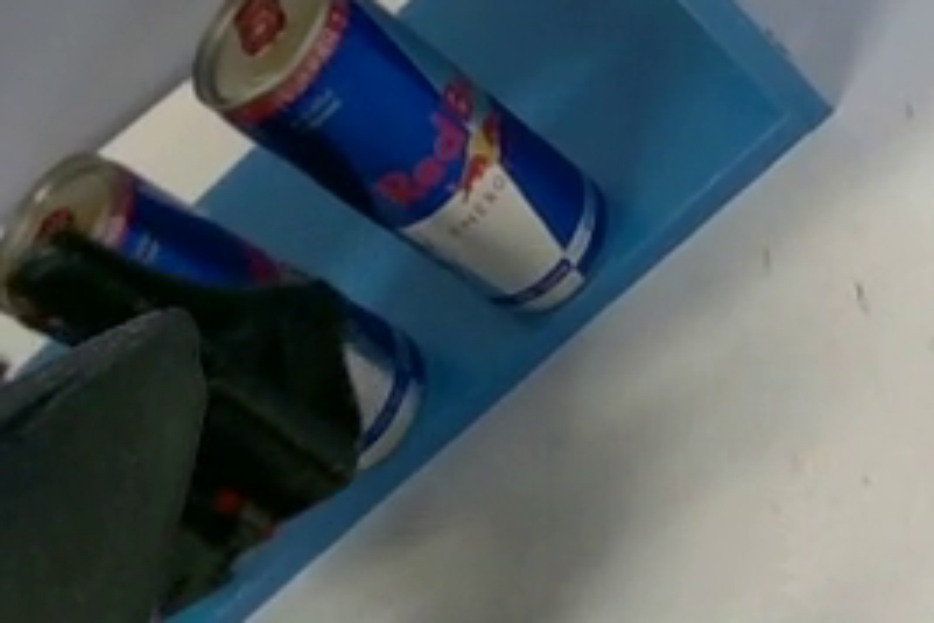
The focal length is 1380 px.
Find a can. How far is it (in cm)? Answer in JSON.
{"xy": [309, 64], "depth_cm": 36.0}
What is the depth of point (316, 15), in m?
0.36
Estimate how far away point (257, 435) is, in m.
0.35
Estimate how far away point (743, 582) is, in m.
0.38
